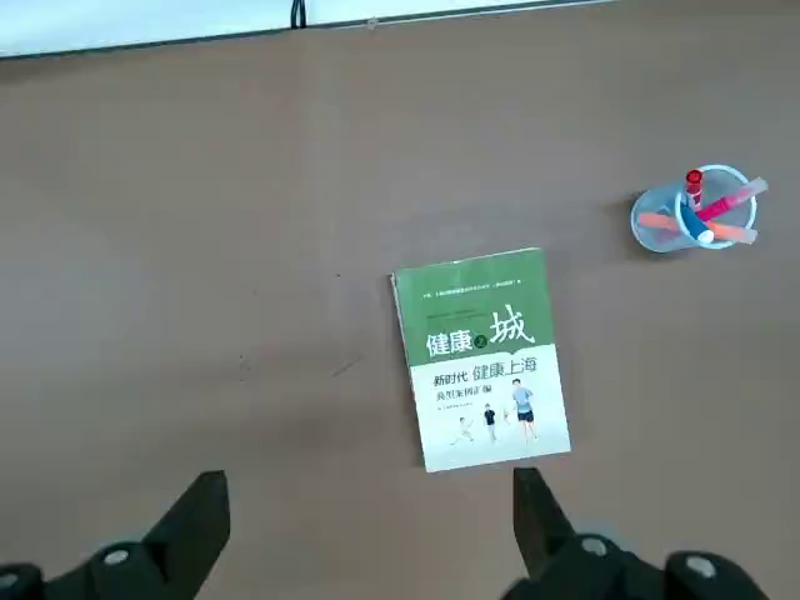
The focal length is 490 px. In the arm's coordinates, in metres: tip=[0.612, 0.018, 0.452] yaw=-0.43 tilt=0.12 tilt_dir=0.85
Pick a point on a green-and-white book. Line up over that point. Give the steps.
Green-and-white book: at (484, 358)
Where the gripper would land: (384, 344)
Offset right in the picture: about 0.116 m
Offset up in the picture: about -0.013 m
Picture right, in the arm's axes = (cos(yaw), sin(yaw)) = (cos(-0.43), sin(-0.43)) = (0.909, -0.417)
Picture up, in the arm's axes = (-sin(yaw), cos(yaw)) = (0.417, 0.909)
Move = offset right * picture right + offset up * picture up = 0.116 * (0.909, -0.417) + (-0.013) * (0.417, 0.909) = (0.100, -0.060) m
Target = tip + move = (0.612, 0.018) + (0.100, -0.060) = (0.712, -0.042) m
Length of the move = sqrt(0.100^2 + (-0.060)^2) = 0.117 m
Lined up to begin with (within 0.02 m)? 0.117 >= 0.02, so no
